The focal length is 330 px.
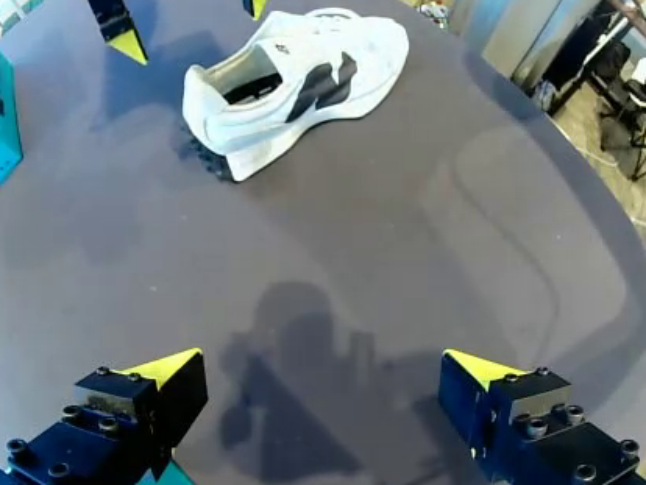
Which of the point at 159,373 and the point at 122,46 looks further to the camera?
the point at 122,46

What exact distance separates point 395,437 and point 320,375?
0.10 metres

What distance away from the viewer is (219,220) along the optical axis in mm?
320

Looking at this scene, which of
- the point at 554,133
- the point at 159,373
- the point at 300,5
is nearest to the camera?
the point at 159,373

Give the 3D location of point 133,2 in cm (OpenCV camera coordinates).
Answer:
(-37.3, -46.3, 43.5)

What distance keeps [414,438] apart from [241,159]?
320 mm

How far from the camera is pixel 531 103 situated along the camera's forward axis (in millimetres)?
385

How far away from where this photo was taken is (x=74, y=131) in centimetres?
34.7

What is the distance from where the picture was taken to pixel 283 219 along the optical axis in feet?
1.06

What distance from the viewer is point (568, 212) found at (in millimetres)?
339

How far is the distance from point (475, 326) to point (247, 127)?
0.946ft

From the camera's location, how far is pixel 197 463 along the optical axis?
25.1cm

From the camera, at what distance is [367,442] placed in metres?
0.27

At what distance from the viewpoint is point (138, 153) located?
1.110 feet

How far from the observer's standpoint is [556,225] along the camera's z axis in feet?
1.09

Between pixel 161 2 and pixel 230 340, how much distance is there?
0.58 m

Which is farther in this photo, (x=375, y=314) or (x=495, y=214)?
(x=495, y=214)

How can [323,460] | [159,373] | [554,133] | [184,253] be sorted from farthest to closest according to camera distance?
1. [554,133]
2. [184,253]
3. [323,460]
4. [159,373]

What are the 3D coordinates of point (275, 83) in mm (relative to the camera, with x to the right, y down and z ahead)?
(-51, -169, 320)

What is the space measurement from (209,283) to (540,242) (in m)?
0.36

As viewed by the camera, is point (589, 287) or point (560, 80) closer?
point (589, 287)

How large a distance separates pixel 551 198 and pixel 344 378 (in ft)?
1.08

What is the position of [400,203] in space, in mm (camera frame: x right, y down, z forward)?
(79, -40, 332)
